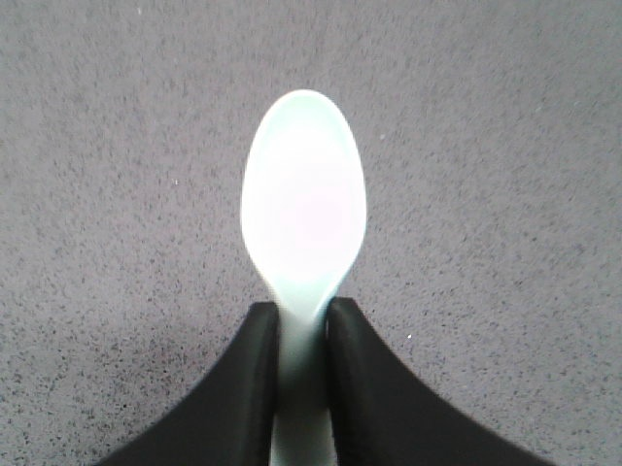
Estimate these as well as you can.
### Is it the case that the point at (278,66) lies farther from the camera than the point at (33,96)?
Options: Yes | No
Yes

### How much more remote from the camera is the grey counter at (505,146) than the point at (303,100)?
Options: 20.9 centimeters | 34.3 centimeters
34.3 centimeters

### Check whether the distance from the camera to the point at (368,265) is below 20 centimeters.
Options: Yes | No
No

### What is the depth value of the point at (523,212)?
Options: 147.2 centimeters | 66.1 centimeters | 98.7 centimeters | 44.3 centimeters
44.3 centimeters

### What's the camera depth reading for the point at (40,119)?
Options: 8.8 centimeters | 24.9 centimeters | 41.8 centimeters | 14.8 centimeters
41.8 centimeters

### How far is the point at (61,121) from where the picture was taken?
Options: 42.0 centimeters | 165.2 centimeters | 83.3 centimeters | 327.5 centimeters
42.0 centimeters

